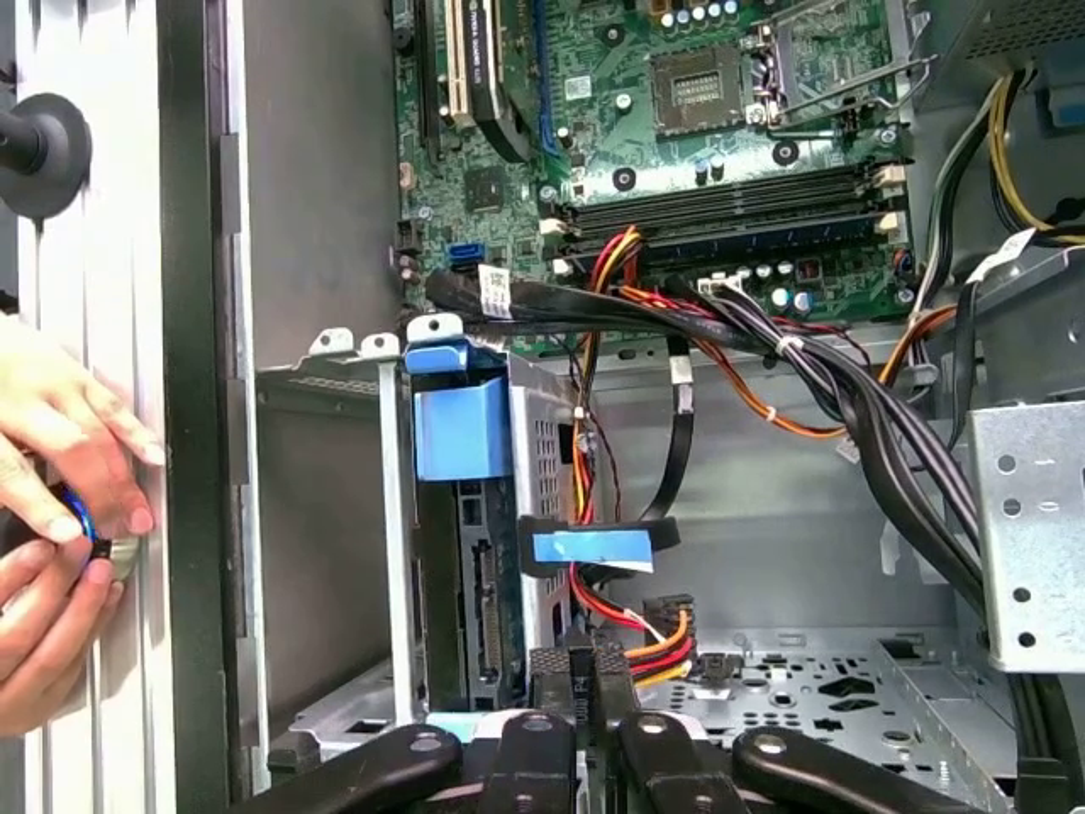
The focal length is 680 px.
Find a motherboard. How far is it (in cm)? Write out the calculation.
Pixel: (733, 128)
Edge pixels: (400, 161), (906, 161)
Size in the image = 906 - 400 = 506 px
True size: about 24.3 cm
Distance = focal length * true size / size in the image = 680 * 24.3 / 506 = 32.7 cm
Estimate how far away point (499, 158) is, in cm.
34.5
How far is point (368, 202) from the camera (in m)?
0.325
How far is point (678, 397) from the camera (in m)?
0.270
